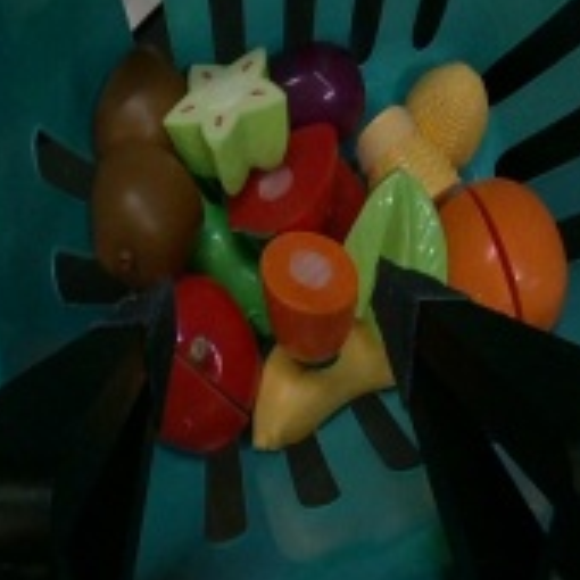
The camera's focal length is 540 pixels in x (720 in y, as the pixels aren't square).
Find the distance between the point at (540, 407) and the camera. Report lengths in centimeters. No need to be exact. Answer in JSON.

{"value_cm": 8}

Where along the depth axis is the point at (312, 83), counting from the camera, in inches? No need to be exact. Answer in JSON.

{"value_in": 9}

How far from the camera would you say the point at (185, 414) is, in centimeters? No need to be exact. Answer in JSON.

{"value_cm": 20}

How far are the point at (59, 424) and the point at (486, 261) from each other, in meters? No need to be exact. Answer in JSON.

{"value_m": 0.16}

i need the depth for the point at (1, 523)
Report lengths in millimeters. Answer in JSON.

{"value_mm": 69}

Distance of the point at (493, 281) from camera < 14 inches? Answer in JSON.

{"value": true}

